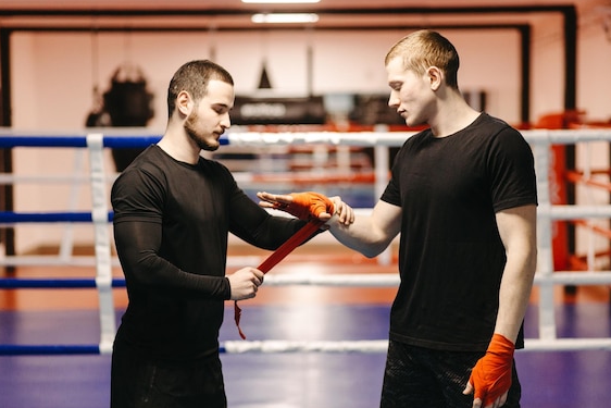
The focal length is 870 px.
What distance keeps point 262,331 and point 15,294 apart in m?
2.60

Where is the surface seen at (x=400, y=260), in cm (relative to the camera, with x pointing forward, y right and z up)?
(226, 25, -15)

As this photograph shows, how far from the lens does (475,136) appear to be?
6.81ft

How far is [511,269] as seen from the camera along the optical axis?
2010mm

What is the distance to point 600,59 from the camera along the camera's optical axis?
8.08 metres

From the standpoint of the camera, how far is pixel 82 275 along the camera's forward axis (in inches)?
317

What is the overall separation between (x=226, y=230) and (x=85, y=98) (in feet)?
27.9

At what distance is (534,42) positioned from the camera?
33.9ft

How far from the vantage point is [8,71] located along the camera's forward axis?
842 cm

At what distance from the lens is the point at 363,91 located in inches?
416

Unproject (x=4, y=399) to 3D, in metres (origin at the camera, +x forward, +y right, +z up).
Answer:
(3.90, -1.35, -0.88)

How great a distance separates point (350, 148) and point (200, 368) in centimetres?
834

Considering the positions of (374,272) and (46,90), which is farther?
(46,90)

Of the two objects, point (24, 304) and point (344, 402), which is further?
point (24, 304)

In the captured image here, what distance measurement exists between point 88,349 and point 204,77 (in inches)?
59.6

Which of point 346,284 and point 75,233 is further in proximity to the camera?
point 75,233

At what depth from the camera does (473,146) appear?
2.06 meters

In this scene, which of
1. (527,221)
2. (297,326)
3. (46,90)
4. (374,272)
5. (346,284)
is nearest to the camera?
(527,221)

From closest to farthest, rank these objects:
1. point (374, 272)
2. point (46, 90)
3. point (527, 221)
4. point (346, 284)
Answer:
point (527, 221) → point (346, 284) → point (374, 272) → point (46, 90)

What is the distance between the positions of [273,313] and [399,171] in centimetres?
393

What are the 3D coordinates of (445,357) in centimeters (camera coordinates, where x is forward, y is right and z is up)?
(213, 34, -38)

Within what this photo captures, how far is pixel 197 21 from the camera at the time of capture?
9.77 meters

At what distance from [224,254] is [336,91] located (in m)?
8.43
